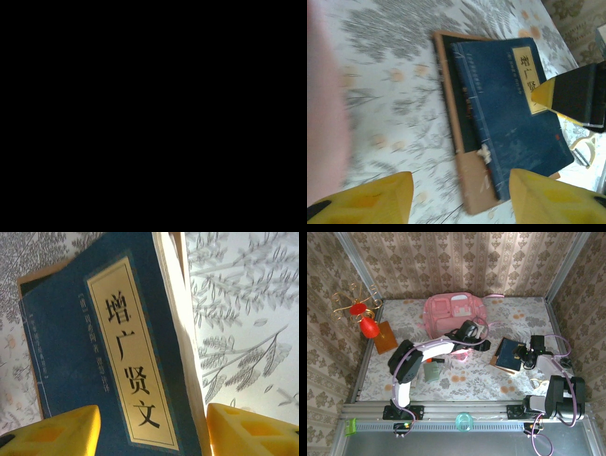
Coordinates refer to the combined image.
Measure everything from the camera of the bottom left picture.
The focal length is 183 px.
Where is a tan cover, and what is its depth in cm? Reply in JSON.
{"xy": [43, 270], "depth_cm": 13.9}
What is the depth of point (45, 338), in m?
0.127
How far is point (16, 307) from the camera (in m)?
0.181
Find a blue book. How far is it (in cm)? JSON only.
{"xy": [65, 348], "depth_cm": 11.6}
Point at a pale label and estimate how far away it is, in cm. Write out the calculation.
Pixel: (128, 353)
Edge pixels: (107, 268), (156, 445)
Size in pixels = √((156 − 107)² + (445 − 268)²) = 184 px
Real size ≈ 9.0 cm
Distance from the camera = focal length × real size ÷ size in pixels = 183 × 9.0 ÷ 184 = 9.0 cm
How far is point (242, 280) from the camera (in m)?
0.097
